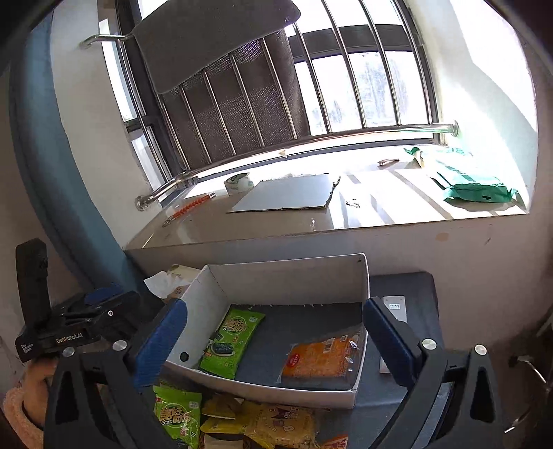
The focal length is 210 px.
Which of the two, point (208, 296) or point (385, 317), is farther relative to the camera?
point (208, 296)

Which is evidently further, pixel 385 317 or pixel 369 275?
pixel 369 275

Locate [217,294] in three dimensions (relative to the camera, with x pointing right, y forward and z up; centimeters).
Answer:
(-11.2, 41.5, -11.5)

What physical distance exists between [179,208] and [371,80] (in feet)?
2.818

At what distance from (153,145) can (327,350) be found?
103.4cm

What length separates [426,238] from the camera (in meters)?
0.319

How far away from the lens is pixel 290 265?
0.341 m

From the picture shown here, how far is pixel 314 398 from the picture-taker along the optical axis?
0.180 metres

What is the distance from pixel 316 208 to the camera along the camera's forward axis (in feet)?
1.492

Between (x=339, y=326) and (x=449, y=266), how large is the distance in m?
0.276

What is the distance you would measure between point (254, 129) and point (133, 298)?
28.75 inches

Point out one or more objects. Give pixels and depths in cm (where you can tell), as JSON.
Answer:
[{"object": "green bag", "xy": [477, 188]}, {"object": "dark table", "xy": [422, 287], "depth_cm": 33.3}, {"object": "white remote", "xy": [394, 311]}, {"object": "orange packet", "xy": [320, 357], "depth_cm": 29.0}]

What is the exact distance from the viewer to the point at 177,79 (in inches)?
23.76

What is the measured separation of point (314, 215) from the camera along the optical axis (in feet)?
1.425

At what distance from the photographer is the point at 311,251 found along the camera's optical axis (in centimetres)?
40.5

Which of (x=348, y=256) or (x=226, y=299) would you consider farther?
(x=226, y=299)

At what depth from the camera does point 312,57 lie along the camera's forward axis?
50.7cm

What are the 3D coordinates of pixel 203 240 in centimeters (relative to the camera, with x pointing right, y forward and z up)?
(-16.4, 49.0, -0.5)
